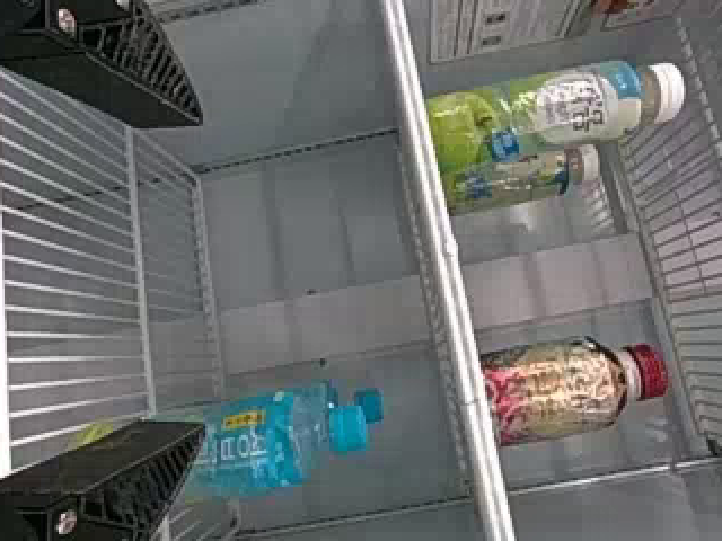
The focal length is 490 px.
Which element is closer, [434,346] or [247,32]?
[247,32]

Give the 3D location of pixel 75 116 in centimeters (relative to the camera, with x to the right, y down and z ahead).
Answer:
(-26.9, -14.6, 47.0)

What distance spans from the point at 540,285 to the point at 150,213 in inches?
19.16

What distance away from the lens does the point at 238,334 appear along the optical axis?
25.27 inches

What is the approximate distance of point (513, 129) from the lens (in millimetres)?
316

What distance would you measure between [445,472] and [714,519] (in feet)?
0.903

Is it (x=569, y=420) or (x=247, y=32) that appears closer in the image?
(x=569, y=420)

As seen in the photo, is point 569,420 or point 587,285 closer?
point 569,420

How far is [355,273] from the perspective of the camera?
653 mm

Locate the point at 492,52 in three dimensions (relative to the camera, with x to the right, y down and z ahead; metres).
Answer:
(0.137, -0.226, 0.500)

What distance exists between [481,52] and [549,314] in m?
0.314

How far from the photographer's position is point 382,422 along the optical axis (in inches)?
24.01

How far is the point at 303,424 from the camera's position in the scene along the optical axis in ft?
1.099

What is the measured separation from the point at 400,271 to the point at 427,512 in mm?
291

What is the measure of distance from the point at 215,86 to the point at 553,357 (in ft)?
1.302

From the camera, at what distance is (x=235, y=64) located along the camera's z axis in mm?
456

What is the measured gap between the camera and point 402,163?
0.644 metres

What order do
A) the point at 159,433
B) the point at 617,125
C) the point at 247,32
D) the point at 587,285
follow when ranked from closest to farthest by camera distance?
the point at 159,433, the point at 617,125, the point at 247,32, the point at 587,285

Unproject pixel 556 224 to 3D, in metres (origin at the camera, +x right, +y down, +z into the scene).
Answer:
(0.254, -0.060, 0.627)

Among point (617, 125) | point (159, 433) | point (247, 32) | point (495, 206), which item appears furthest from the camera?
point (495, 206)

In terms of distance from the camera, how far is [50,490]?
0.395ft

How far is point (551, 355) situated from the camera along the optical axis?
32.8cm

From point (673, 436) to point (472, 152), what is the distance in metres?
0.469
